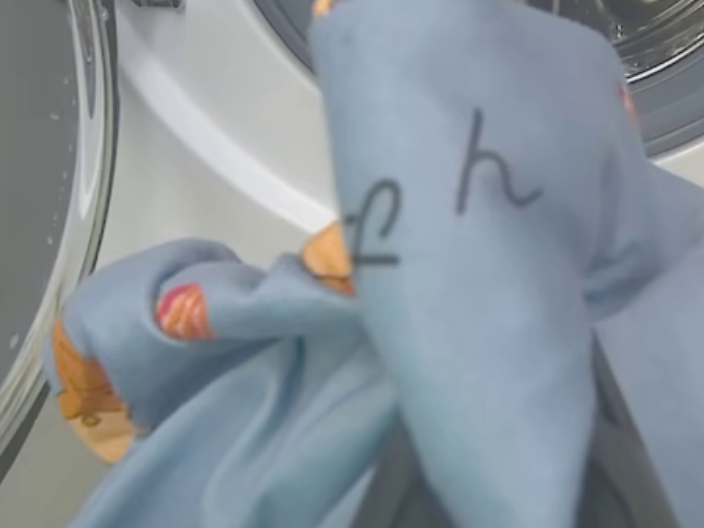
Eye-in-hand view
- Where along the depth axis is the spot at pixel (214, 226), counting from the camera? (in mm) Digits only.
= 467
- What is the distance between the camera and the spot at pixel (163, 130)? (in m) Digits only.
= 0.430
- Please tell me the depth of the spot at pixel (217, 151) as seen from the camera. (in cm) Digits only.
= 44.1
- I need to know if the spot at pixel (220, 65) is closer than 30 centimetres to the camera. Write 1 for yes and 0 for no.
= 0
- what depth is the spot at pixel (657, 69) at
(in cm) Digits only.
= 39.9
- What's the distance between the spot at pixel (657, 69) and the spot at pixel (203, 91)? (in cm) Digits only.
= 24.6
